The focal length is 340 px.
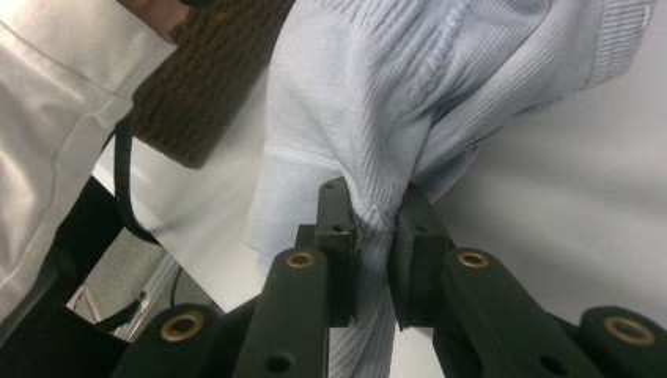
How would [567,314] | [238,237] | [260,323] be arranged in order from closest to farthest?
[260,323] → [567,314] → [238,237]

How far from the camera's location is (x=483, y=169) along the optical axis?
0.197 meters

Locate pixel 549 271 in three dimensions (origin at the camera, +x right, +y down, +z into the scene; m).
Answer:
(0.103, 0.039, 0.161)

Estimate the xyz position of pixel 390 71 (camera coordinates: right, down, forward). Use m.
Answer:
(0.015, -0.030, 0.088)

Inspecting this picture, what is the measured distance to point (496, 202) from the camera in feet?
0.611

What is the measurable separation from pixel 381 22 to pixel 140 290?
1474mm

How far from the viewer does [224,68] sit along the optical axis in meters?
0.329

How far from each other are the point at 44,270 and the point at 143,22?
297 millimetres

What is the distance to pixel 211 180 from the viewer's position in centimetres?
32.9

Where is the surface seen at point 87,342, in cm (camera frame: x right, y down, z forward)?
(-27.0, 16.9, 37.2)

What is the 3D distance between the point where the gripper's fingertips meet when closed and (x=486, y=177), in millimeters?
115

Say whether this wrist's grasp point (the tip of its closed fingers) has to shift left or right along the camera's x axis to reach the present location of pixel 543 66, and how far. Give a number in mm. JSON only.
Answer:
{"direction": "right", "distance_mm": 45}

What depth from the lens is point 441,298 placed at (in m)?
0.076

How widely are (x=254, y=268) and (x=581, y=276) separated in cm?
20.1

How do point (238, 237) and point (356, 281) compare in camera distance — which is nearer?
point (356, 281)

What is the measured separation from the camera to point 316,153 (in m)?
0.109

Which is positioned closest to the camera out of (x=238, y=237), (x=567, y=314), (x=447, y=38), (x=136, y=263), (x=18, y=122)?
(x=447, y=38)

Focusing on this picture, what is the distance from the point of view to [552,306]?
0.155m

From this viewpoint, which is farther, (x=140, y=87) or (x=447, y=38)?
(x=140, y=87)

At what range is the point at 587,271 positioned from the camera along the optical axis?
153 mm

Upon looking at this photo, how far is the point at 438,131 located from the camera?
94mm

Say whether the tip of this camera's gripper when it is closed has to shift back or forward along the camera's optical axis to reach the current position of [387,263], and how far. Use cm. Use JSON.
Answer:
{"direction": "back", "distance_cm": 2.2}

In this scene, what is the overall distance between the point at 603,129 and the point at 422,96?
0.469 ft

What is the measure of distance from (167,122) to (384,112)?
0.900ft

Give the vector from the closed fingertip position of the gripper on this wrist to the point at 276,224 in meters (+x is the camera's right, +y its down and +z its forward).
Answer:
(-0.029, 0.006, 0.006)

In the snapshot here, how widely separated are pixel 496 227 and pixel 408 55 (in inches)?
5.02

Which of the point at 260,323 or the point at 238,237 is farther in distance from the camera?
the point at 238,237
